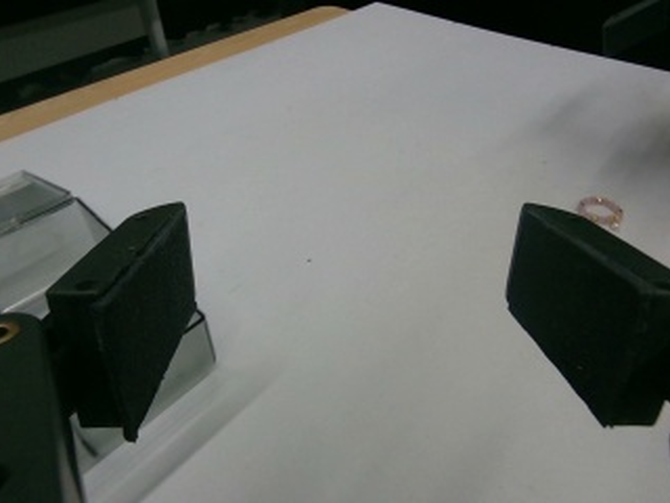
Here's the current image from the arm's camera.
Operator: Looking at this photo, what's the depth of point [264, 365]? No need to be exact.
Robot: Approximately 0.22 m.
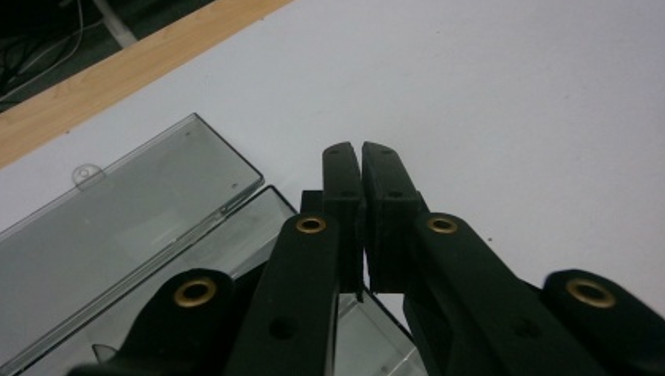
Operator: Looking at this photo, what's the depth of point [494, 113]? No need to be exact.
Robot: Approximately 0.26 m.
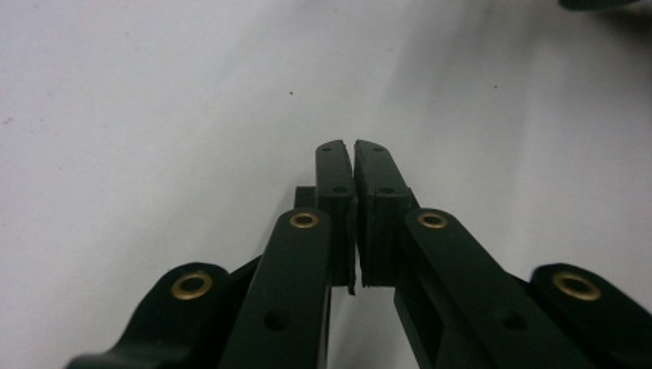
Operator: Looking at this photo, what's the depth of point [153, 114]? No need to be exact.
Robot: Approximately 0.13 m.
